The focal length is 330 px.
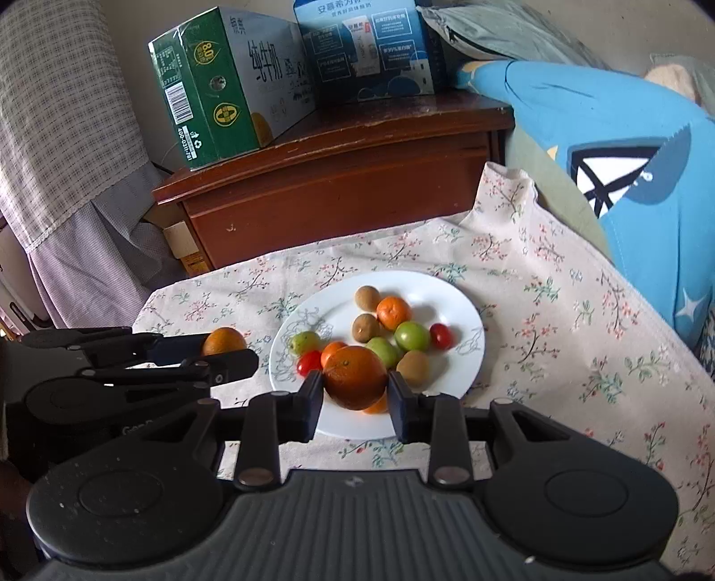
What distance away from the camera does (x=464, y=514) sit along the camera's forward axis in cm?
4.6

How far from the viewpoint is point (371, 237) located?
1.512 feet

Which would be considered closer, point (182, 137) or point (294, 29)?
point (182, 137)

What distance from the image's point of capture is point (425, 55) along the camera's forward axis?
434 millimetres

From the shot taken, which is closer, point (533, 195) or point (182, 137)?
point (533, 195)

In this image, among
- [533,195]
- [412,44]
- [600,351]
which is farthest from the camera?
[412,44]

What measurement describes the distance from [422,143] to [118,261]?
58.2cm

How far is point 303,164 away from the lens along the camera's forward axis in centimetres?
39.3

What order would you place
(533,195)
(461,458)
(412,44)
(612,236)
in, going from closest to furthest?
(461,458) → (612,236) → (533,195) → (412,44)

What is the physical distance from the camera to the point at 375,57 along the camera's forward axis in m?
0.470

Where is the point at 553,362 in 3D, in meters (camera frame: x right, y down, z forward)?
(0.178, 0.055, 0.255)

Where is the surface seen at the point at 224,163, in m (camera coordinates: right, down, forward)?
(-0.164, -0.173, 0.373)

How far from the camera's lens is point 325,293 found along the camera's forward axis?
382 millimetres

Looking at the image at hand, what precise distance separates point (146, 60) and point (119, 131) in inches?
9.94

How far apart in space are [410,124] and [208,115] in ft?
0.803

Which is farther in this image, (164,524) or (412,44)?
(412,44)

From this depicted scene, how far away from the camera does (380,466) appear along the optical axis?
0.230 m

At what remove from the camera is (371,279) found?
0.383m

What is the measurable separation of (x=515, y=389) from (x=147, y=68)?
0.979m

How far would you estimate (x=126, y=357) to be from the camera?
175mm

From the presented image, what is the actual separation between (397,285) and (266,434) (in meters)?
0.306

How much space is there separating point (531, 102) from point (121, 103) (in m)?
0.769

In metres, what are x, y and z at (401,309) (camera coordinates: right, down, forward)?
(0.045, 0.008, 0.312)
